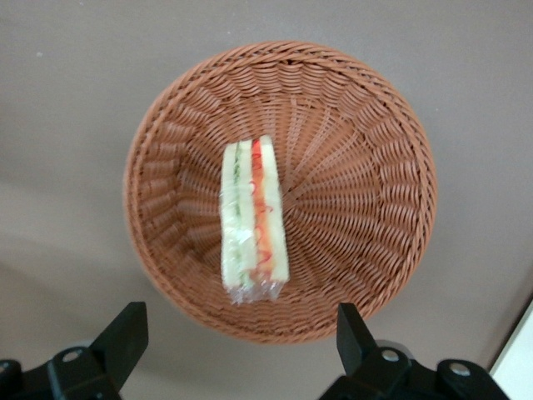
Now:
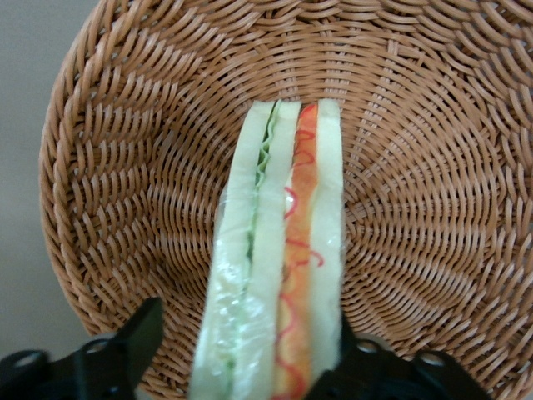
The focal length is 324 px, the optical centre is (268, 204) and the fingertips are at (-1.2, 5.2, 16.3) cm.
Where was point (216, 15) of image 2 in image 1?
[199, 106]
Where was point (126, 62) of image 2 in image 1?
[159, 138]
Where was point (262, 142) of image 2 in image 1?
[235, 163]
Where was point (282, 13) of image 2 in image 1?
[232, 97]
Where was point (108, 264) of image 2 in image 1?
[164, 249]
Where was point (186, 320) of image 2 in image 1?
[213, 280]
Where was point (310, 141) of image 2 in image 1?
[259, 158]
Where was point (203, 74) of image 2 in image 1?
[197, 135]
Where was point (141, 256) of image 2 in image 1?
[181, 244]
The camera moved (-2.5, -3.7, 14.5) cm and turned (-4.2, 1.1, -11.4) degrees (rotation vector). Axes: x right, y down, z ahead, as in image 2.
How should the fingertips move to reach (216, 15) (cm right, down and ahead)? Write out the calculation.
Match in image 1: (199, 106)
Lens distortion: small
Without the rotation = (199, 106) rotated by (4.2, -1.1, 11.4) degrees = (214, 66)
Shift in y = 66 - 15 = 51 px
Pixels from centre = 66 - 204 = -138 px
Depth = (focal length * move down - pixels from centre * move ahead) / shift = (324 * (-3.7) - (-138) * 14.5) / 51 = (-1198.8 - (-2001)) / 51 = 802.2 / 51 = 15.7 cm
Right of the camera = (x - centre x) * depth / focal length = (216 - 268) * 15.7 / 324 = -2.5 cm
Down from the camera = (y - centre y) * depth / focal length = (15 - 204) * 15.7 / 324 = -9.2 cm
Offset = (right, down, depth) - fingertips = (-2.5, -9.2, 15.7) - (-1.2, 5.2, 16.3) = (-1.3, -14.4, -0.6) cm
Is that point where the fingertips would close? no
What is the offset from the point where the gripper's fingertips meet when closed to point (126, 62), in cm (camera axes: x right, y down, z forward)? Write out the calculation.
Match in image 1: (159, 138)
Lens distortion: small
Without the rotation = (159, 138) rotated by (4.2, -1.1, 11.4) degrees = (168, 91)
Shift in x = 168 - 126 = 42 px
Pixels from centre = 168 - 268 = -100 px
Depth = (focal length * move right - pixels from centre * move ahead) / shift = (324 * (-2.5) - (-100) * 14.5) / 42 = (-810 - (-1450)) / 42 = 640 / 42 = 15.2 cm
Right of the camera = (x - centre x) * depth / focal length = (126 - 268) * 15.2 / 324 = -6.7 cm
Down from the camera = (y - centre y) * depth / focal length = (62 - 204) * 15.2 / 324 = -6.7 cm
Offset = (right, down, depth) - fingertips = (-6.7, -6.7, 15.2) - (-1.2, 5.2, 16.3) = (-5.5, -11.9, -1.1) cm
Is that point where the fingertips would close? no
